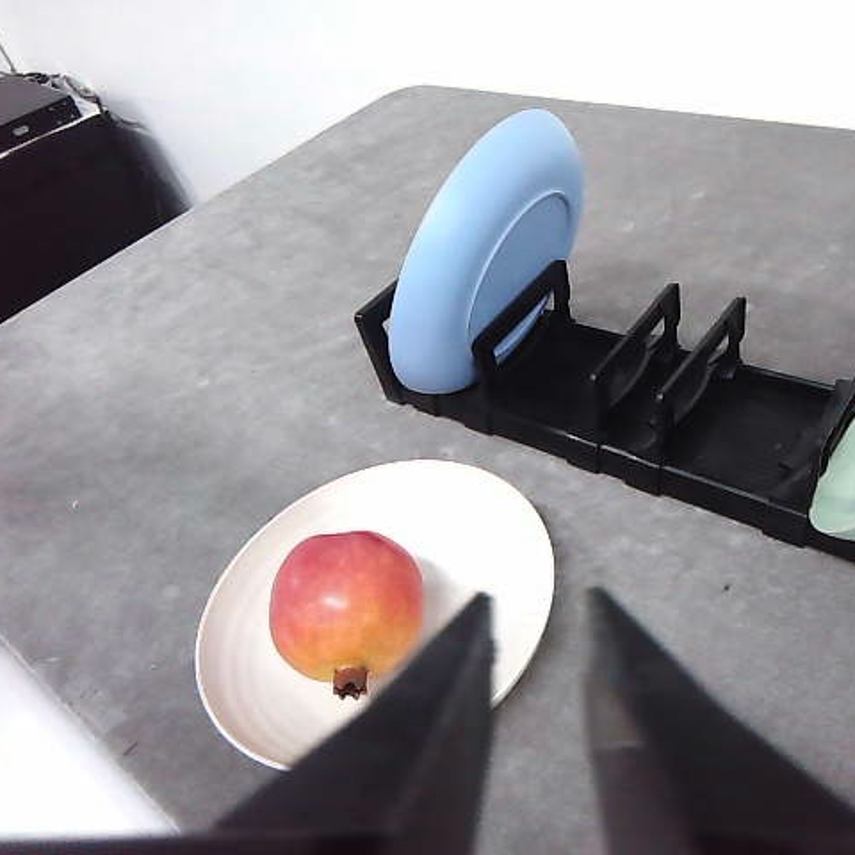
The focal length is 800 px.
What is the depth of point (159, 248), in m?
0.869
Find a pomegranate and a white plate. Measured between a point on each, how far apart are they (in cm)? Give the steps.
Pomegranate: pixel (348, 604), depth ~ 39.7 cm
White plate: pixel (471, 537), depth ~ 48.3 cm
Gap across the image ~ 5.7 cm
Depth gap = 48.3 - 39.7 = 8.6 cm
Distance = sqrt(gap across the image**2 + depth gap**2) = sqrt(5.7**2 + 8.6**2) = 10.3 cm
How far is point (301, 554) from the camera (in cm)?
41.7
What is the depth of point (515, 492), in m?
0.481
